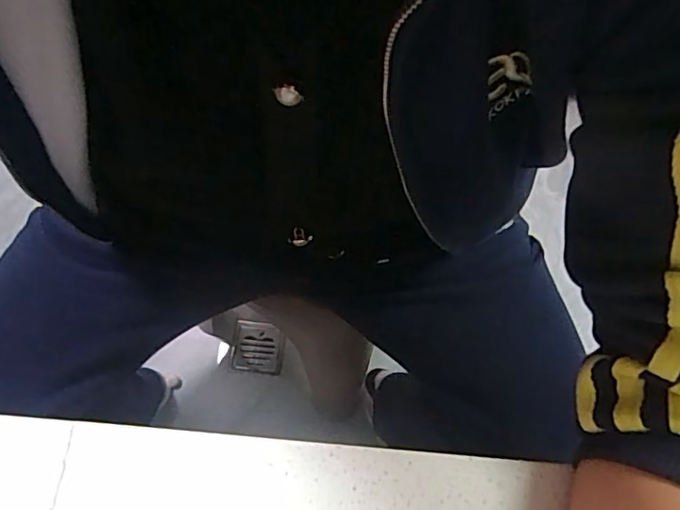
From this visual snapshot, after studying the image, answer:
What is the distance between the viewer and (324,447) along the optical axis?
252 millimetres

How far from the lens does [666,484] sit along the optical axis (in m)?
0.195

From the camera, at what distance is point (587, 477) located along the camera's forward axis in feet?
0.744

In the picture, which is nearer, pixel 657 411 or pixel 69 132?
pixel 657 411

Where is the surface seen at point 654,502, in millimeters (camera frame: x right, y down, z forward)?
(112, 88, 195)

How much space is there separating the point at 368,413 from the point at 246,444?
0.793 metres

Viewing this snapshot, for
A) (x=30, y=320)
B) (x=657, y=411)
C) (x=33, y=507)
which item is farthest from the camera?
(x=30, y=320)

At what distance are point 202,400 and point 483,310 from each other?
25.23 inches

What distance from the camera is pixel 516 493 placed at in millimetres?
246

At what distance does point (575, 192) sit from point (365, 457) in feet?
0.526

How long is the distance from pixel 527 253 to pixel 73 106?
440 mm

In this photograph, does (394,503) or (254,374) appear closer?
(394,503)

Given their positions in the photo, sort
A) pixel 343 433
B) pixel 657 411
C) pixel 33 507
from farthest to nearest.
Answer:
pixel 343 433 > pixel 33 507 > pixel 657 411

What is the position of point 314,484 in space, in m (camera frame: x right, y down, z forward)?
(-0.011, 0.103, 0.246)

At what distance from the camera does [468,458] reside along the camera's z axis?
25.1 centimetres

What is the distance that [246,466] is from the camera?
24.9cm

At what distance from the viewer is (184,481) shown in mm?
248

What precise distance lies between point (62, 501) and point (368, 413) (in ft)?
2.664

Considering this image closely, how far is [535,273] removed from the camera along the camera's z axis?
21.50 inches

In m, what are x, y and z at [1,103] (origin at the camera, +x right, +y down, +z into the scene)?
(-0.133, -0.059, 0.214)

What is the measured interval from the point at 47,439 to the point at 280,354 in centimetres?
81.9

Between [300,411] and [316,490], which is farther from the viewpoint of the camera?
[300,411]

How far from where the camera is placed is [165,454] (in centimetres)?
25.1
